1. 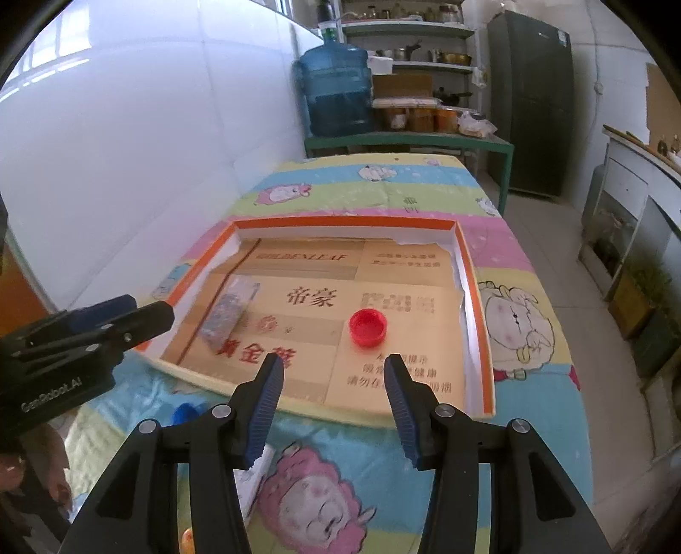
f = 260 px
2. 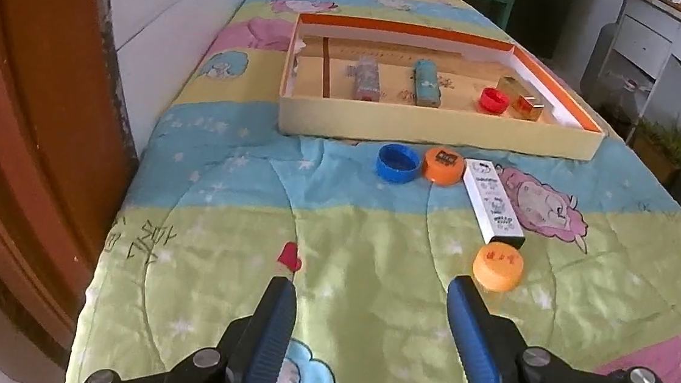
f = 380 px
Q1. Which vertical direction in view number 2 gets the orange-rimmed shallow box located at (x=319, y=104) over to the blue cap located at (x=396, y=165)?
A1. down

